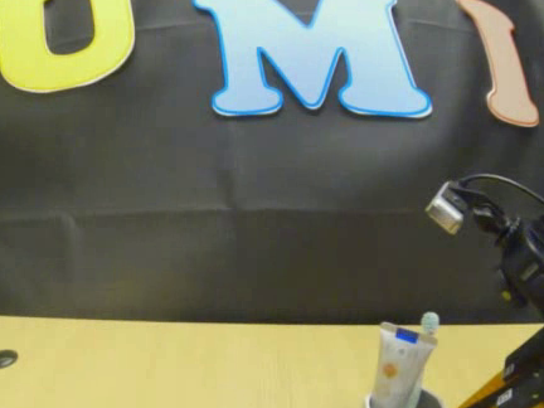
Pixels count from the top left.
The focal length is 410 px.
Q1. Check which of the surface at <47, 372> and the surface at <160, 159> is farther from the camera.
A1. surface at <160, 159>

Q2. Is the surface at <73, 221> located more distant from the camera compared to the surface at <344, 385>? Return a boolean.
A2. True

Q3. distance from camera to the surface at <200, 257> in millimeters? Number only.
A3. 748

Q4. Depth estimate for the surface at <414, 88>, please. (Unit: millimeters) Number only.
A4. 772

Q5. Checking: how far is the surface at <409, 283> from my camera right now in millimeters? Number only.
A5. 773

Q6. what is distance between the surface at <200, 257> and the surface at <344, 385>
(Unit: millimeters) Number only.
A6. 398

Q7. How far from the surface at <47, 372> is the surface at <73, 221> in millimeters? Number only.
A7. 395

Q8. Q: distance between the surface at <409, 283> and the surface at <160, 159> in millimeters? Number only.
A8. 559

